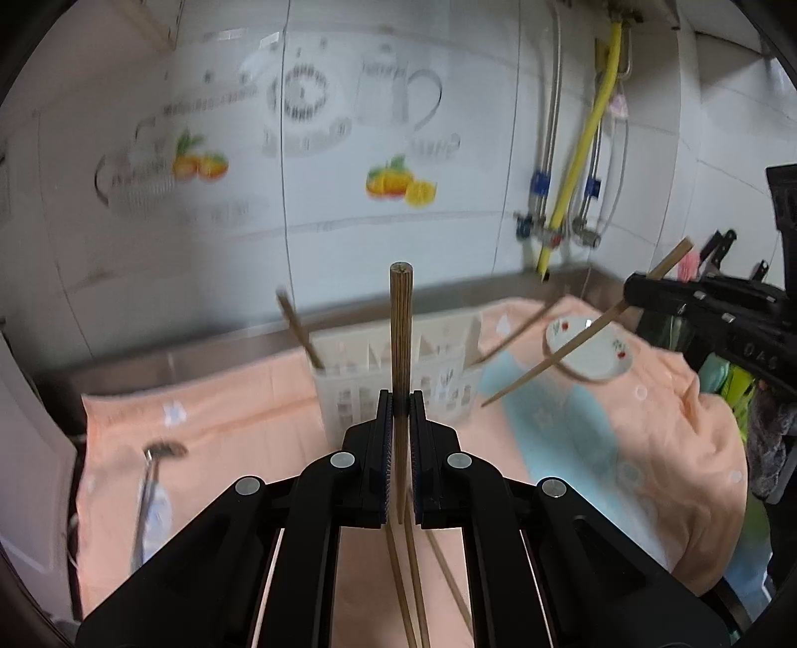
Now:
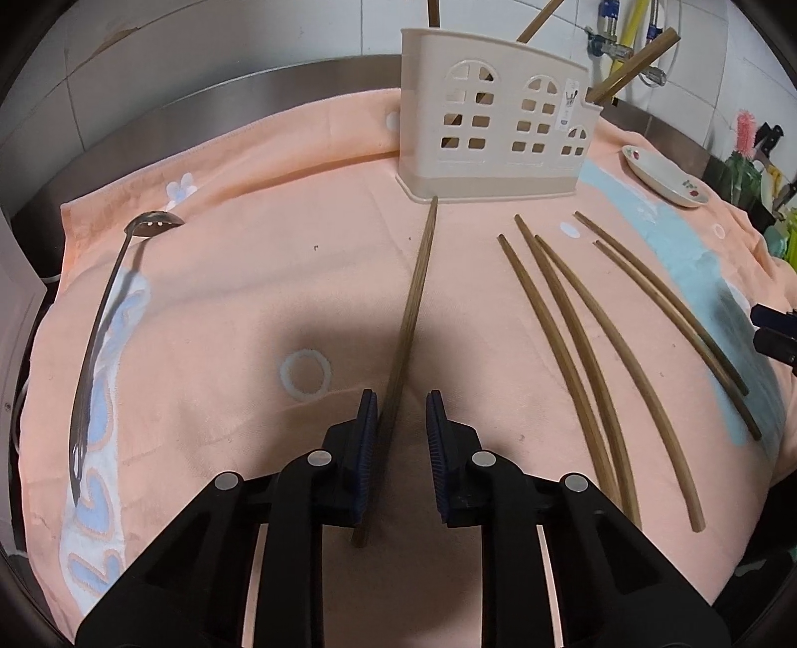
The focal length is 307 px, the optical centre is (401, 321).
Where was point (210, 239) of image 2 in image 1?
[202, 471]
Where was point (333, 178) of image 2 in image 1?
[279, 425]
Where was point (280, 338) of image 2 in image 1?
hidden
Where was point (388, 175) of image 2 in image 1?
[316, 425]
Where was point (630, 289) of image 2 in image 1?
hidden
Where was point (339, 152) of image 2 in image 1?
[282, 403]
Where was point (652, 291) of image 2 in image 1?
hidden
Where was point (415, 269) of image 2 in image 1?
hidden
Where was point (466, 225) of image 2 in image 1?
hidden
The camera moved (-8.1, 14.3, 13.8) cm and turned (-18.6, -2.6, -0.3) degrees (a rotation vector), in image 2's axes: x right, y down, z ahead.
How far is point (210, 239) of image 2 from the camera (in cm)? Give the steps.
In image 1: (202, 471)
Lens distortion: too large to triangulate
Depth ≈ 19.8 cm
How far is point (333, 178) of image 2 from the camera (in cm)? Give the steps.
In image 1: (279, 425)
Lens distortion: too large to triangulate
Depth ≈ 25.8 cm
